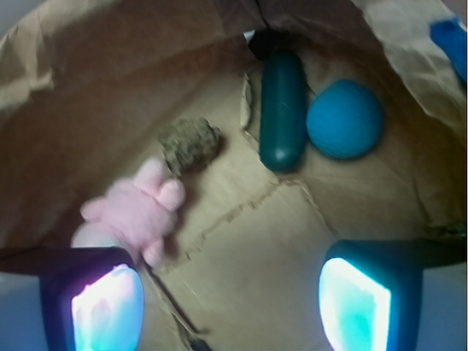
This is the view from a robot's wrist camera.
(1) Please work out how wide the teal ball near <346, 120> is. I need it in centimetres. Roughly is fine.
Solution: Around 4 cm, I'd say.
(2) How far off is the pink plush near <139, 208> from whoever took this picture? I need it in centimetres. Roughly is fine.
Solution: The camera is 13 cm from the pink plush near <139, 208>.
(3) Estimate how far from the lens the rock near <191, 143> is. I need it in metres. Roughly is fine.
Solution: I'd estimate 0.14 m.
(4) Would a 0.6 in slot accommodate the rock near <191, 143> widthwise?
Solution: no
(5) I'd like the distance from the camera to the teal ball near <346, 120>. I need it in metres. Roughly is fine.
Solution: It's 0.12 m away.
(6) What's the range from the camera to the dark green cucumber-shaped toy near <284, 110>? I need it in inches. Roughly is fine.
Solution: About 5 in.
